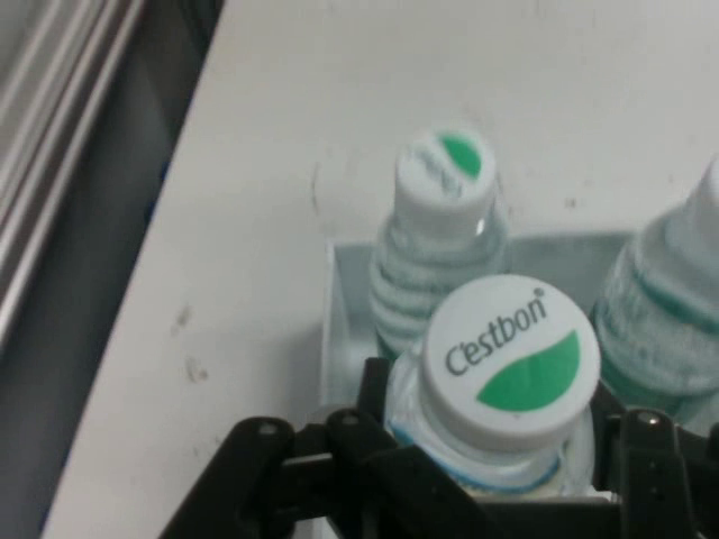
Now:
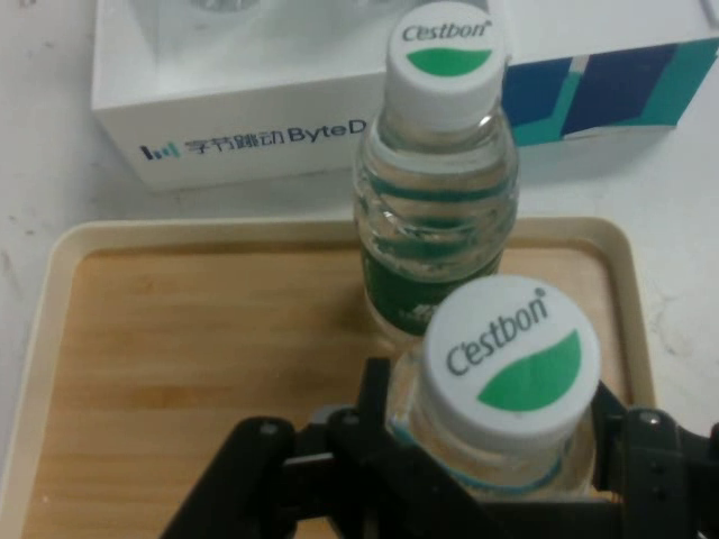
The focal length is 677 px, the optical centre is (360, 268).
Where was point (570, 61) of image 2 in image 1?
out of view
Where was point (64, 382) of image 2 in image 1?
out of view
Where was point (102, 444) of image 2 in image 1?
out of view
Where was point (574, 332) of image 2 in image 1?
moved
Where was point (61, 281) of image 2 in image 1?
out of view
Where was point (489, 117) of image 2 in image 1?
moved
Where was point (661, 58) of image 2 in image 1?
out of view
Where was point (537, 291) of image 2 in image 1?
moved
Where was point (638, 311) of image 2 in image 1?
out of view
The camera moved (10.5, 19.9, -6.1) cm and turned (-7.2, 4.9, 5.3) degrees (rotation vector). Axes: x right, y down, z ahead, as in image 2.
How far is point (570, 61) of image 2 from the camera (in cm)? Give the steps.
Match in image 1: out of view, so can't triangulate
Estimated depth ≈ 31.7 cm
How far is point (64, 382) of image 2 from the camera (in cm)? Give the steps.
Match in image 1: out of view, so can't triangulate
Estimated depth ≈ 34.1 cm
